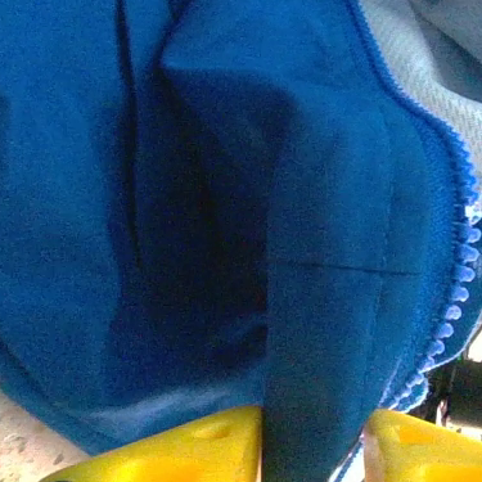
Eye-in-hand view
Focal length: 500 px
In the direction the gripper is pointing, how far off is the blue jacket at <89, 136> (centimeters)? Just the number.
2.9
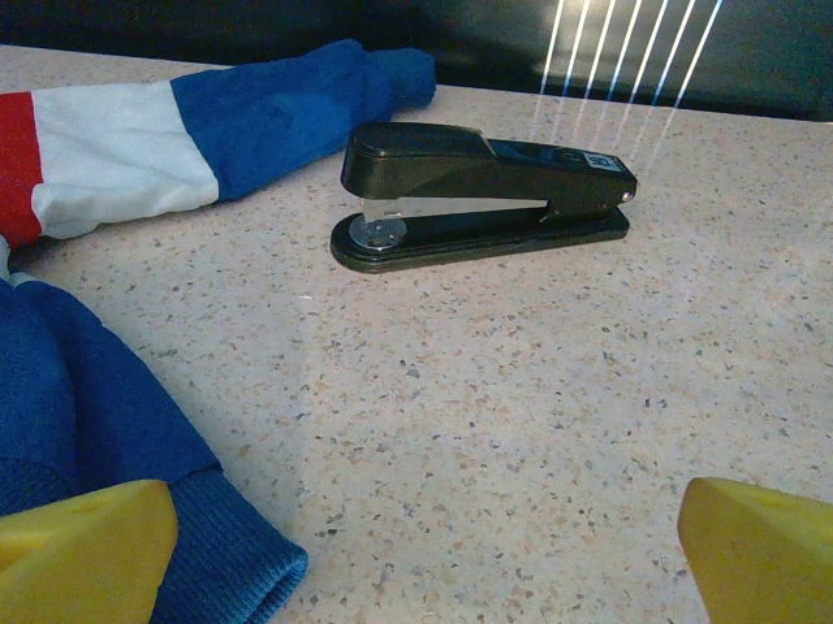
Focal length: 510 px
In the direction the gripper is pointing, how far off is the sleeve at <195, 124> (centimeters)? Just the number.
26.2
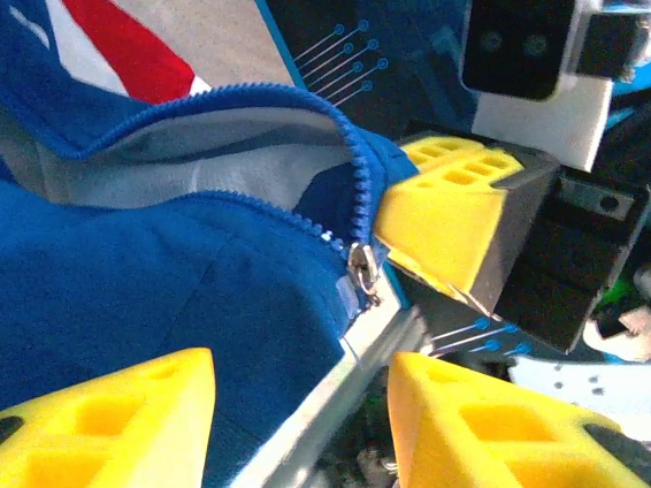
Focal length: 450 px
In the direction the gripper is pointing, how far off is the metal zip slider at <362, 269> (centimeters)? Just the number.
3.7
